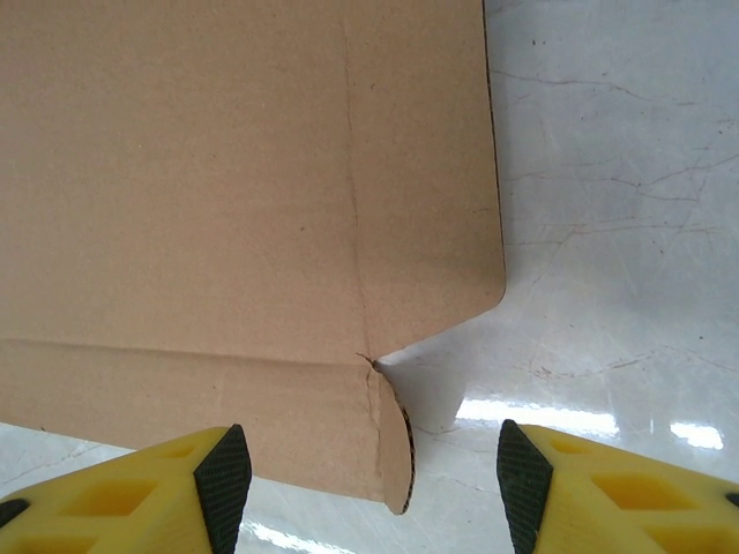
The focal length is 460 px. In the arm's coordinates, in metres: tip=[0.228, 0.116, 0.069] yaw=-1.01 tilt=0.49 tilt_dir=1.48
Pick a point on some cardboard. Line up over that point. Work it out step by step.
Cardboard: at (249, 191)
Spot straight below the gripper: (442, 358)
Gap right in the image: about -0.073 m
Gap up in the image: about 0.055 m
Image right, in the arm's axes = (cos(yaw), sin(yaw)) = (cos(-1.01), sin(-1.01)) = (0.532, -0.847)
Image up, in the arm's axes = (-sin(yaw), cos(yaw)) = (0.847, 0.532)
Move = gap right * image right + gap up * image up = -0.073 * (0.532, -0.847) + 0.055 * (0.847, 0.532) = (0.008, 0.091) m
New position = tip + move = (0.228, 0.116) + (0.008, 0.091) = (0.236, 0.207) m
Distance to move = sqrt(0.008^2 + 0.091^2) = 0.091 m
Lined up already (within 0.02 m)? 0.091 >= 0.02, so no
